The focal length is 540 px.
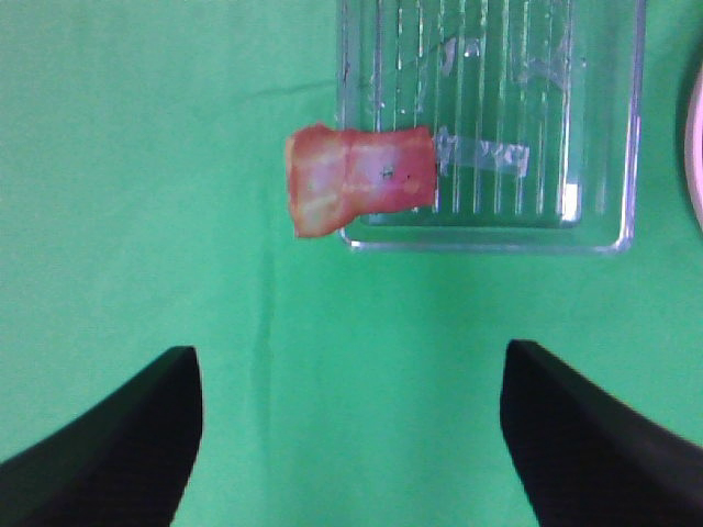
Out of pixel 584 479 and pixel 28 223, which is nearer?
pixel 584 479

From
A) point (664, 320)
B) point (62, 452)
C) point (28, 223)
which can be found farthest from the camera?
point (28, 223)

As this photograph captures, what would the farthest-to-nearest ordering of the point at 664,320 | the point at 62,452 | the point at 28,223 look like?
the point at 28,223, the point at 664,320, the point at 62,452

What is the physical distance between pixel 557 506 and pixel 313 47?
25.6 centimetres

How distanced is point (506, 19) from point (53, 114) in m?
0.255

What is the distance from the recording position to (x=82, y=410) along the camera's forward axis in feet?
1.081

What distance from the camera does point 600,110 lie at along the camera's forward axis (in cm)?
27.6

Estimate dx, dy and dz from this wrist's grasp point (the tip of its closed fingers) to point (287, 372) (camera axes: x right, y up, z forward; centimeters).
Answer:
(-3.6, -4.6, 19.5)

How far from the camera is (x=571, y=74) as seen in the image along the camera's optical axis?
0.285 metres

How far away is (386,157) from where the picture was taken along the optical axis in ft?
0.953

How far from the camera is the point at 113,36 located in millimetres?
303

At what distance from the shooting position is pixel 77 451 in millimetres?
77

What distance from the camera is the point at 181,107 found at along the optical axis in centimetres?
30.4

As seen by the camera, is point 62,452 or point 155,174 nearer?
point 62,452

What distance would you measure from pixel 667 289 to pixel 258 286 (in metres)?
0.223

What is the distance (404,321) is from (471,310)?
0.124 feet

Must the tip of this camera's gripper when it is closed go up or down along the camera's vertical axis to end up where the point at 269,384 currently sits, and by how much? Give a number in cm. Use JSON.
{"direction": "down", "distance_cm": 5.3}

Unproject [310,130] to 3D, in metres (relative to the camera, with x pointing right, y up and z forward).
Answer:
(-0.016, 0.044, 0.216)

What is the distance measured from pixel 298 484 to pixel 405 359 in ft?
0.329

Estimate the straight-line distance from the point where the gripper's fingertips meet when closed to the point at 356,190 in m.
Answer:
0.164

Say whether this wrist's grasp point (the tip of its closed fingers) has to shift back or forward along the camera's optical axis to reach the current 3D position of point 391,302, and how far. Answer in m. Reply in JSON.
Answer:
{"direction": "forward", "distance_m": 0.185}

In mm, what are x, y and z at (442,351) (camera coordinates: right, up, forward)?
(52, -64, 307)

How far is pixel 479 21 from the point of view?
0.286 m

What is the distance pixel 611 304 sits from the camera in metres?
0.296

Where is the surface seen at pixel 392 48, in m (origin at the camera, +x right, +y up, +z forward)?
(0.023, 0.102, 0.291)

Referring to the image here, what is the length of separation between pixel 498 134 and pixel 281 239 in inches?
5.18

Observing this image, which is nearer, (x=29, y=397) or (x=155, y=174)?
(x=155, y=174)
